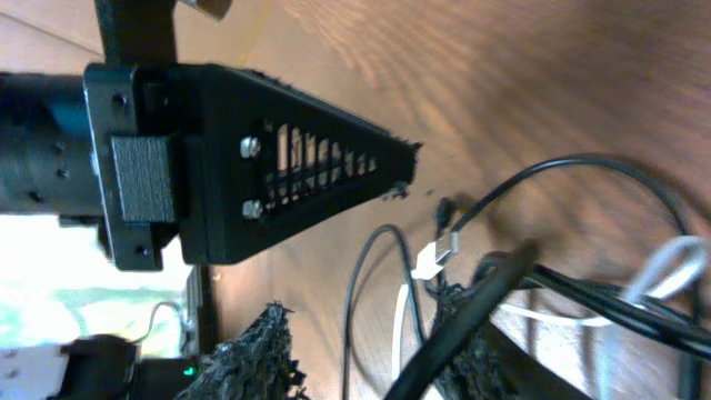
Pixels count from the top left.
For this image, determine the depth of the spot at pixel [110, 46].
4.4in.

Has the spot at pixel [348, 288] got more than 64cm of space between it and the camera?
No.

